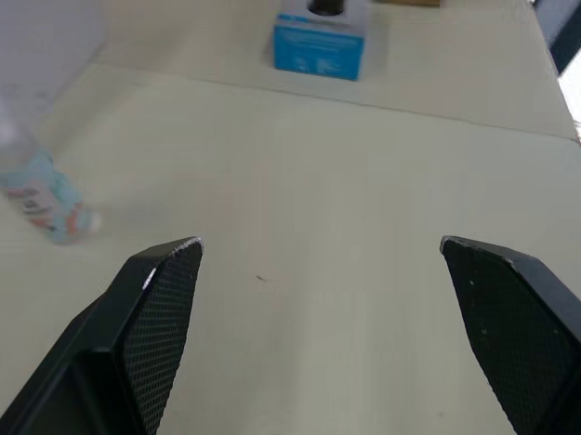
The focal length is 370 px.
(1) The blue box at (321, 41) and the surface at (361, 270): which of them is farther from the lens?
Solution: blue box at (321, 41)
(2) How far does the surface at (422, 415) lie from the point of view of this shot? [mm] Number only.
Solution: 185
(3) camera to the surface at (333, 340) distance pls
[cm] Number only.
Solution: 21
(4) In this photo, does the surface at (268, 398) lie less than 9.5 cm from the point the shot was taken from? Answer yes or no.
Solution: No.
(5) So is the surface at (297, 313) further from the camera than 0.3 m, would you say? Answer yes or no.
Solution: No.
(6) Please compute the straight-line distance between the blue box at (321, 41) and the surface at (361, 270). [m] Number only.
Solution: 0.21
